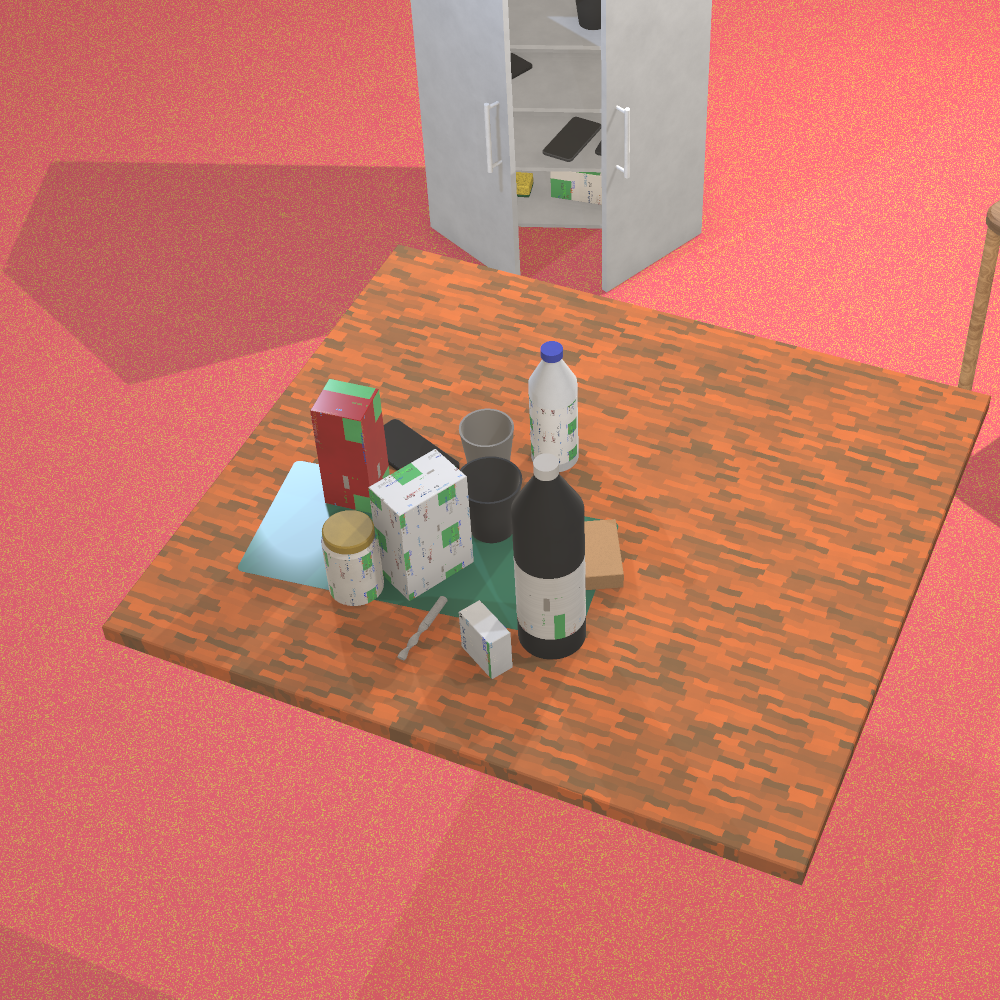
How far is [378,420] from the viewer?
8.008 ft

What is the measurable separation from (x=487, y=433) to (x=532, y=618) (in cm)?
36.3

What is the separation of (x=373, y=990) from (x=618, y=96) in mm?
1805

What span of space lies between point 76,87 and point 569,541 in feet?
9.53

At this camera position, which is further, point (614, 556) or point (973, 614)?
point (973, 614)

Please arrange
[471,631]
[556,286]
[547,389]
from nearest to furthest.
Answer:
[471,631], [547,389], [556,286]

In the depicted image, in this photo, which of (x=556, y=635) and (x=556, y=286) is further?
(x=556, y=286)

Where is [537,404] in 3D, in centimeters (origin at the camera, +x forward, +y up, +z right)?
(245.9, 12.9, 5.1)

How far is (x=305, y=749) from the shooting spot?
10.271ft

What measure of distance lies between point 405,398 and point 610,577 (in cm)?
47.6

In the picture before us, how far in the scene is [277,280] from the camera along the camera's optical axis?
13.194 ft

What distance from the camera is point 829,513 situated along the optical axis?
8.089ft

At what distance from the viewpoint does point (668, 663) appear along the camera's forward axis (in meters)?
2.30

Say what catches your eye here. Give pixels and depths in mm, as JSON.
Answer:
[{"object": "cup", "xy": [486, 434], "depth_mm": 2530}, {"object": "box", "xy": [485, 639], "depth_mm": 2247}]

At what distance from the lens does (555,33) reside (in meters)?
3.80

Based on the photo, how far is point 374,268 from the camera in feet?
13.24

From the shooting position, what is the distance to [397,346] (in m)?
2.74

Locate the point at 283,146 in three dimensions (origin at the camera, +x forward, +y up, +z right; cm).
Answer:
(437.5, 85.2, -52.2)
